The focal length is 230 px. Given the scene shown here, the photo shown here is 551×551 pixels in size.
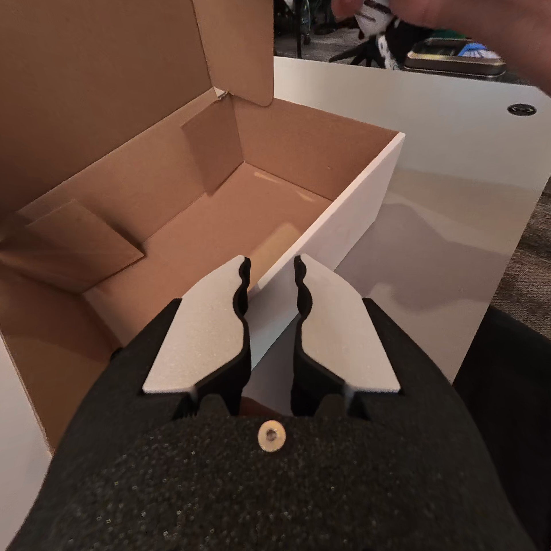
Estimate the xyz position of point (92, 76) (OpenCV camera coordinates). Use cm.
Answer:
(-15.7, -17.1, 19.9)

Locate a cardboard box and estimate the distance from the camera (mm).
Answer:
[351,214], 199 mm

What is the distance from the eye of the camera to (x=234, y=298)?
0.094 m

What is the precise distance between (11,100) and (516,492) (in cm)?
52.4

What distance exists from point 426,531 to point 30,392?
192 mm

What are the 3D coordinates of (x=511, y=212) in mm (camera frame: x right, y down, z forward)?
(266, -71, 261)

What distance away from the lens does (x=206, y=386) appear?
0.207 ft

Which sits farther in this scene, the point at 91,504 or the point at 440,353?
the point at 440,353

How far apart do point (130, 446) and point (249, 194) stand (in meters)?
0.326

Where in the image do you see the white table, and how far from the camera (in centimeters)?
(447, 149), 32.9 centimeters

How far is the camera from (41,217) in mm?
219

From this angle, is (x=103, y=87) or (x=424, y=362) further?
(x=103, y=87)

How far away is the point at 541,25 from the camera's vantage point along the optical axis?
0.407 feet

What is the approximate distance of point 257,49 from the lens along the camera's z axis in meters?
0.233

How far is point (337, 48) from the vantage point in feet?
7.243

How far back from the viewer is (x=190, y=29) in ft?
0.766

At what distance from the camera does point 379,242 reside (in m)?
0.267

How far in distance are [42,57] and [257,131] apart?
20.4cm

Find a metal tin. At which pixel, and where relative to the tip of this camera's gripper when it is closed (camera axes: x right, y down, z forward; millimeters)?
(453, 58), offset (807, -974, 905)

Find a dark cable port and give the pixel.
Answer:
(521, 109)

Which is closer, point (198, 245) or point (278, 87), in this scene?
point (198, 245)
